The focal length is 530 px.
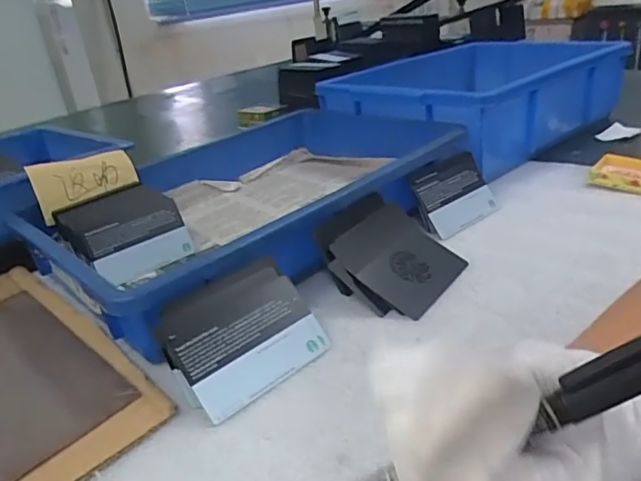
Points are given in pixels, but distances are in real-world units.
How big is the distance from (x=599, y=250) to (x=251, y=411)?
0.967ft

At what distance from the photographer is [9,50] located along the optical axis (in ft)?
4.02

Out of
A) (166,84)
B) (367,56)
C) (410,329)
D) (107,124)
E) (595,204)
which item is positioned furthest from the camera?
(166,84)

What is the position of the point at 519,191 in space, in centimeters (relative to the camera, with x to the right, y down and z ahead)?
(19.4, -4.8, 51.8)

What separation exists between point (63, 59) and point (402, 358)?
1370 millimetres

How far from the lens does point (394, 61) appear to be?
0.72 meters

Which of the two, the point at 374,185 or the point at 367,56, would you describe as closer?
the point at 374,185

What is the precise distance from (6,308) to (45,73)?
42.77 inches

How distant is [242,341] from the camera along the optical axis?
324 millimetres

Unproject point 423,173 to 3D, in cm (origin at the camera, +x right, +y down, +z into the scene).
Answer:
(9.1, -5.9, 46.9)

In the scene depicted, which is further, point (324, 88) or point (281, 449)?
point (324, 88)

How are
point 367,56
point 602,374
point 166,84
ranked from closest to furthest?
point 602,374
point 367,56
point 166,84

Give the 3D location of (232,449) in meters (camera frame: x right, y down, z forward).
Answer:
(-0.047, 0.111, 0.281)

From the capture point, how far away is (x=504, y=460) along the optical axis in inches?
6.28

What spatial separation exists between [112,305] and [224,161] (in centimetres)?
31.4

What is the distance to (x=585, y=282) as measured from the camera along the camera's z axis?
37.7cm

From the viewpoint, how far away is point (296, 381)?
0.32 m

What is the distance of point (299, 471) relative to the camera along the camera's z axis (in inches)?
10.39

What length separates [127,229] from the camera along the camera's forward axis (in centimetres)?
44.7

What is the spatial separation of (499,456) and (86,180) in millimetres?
439

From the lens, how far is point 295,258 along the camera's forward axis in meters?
0.40

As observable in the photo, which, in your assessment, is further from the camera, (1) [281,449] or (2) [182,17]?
(2) [182,17]

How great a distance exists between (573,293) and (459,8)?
64.77 inches
